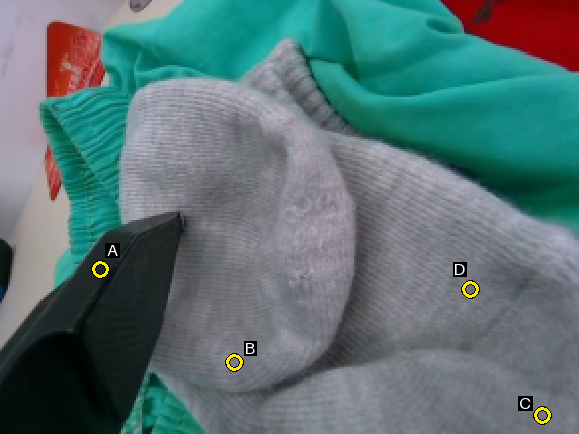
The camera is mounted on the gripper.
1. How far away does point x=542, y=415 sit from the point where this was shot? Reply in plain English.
The distance between the camera and point x=542, y=415 comes out to 6.3 centimetres.
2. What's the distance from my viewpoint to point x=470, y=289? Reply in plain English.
Relative to the camera, point x=470, y=289 sits at a depth of 6.8 centimetres.
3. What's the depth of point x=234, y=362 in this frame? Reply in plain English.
Point x=234, y=362 sits 8.2 centimetres from the camera.
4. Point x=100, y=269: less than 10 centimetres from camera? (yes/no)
Yes.
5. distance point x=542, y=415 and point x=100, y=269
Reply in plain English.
The estimated distance from point x=100, y=269 to point x=542, y=415 is 8.3 centimetres.
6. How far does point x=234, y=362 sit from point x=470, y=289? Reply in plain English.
Point x=470, y=289 and point x=234, y=362 are 5.3 centimetres apart.
